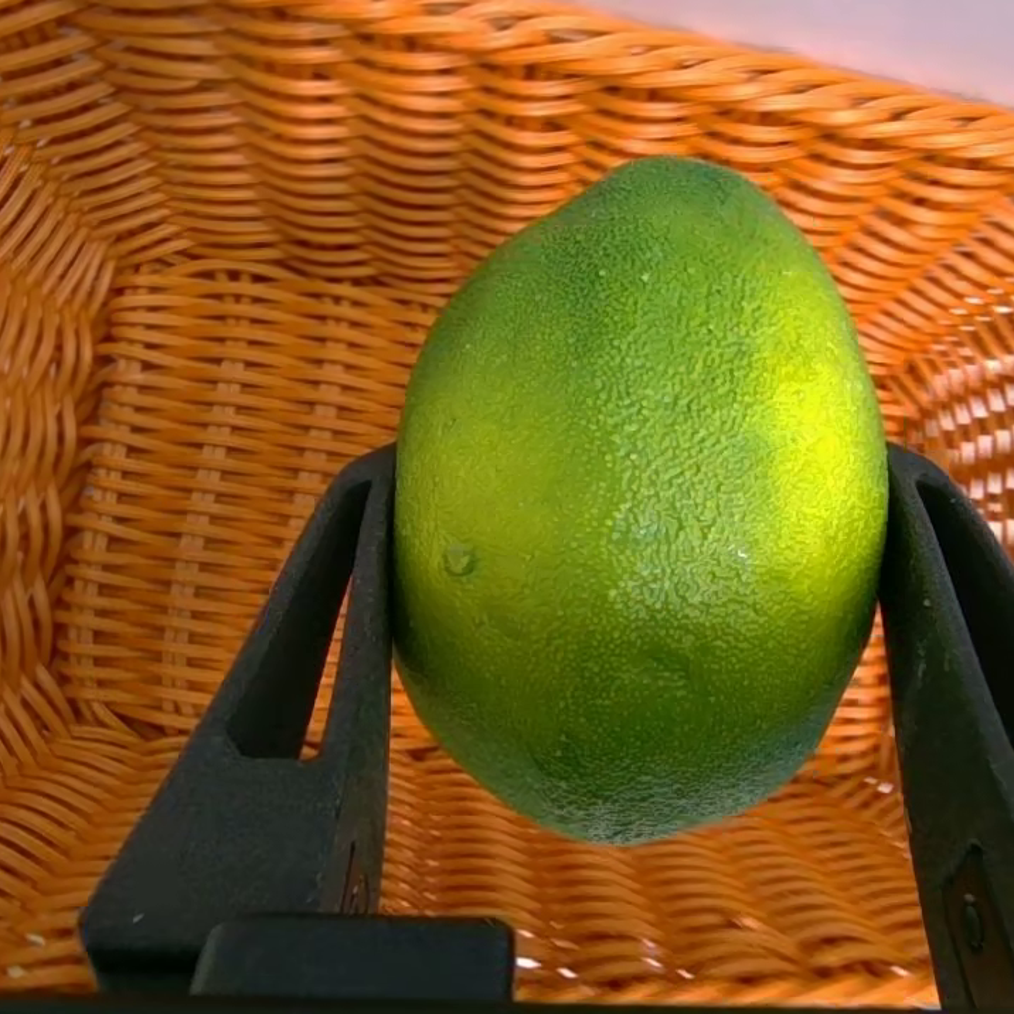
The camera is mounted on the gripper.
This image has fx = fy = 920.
From the viewpoint of someone looking out from the camera, is the orange basket at 104,224 on their left or right?
[A] left [B] right
Answer: [A] left
Looking at a transparency of this image from its reverse side, is the orange basket at 104,224 to the left or right?
[A] right [B] left
Answer: [A] right
